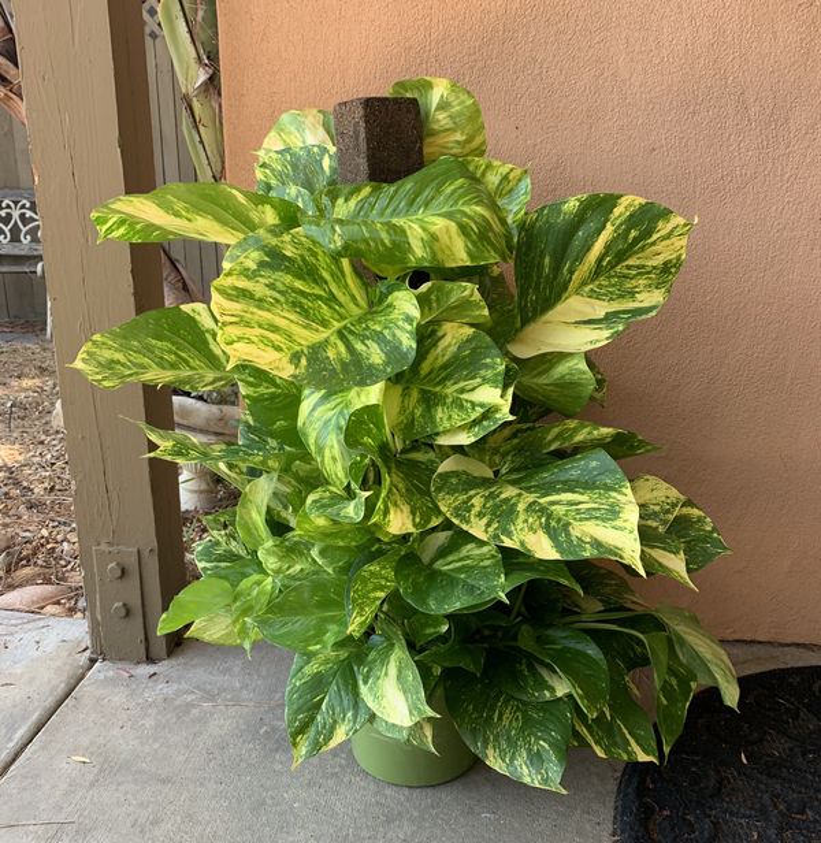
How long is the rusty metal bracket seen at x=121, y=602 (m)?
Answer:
0.22 meters.
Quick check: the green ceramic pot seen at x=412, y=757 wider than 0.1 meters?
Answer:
Yes.
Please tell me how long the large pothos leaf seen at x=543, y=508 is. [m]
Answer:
0.28 meters.
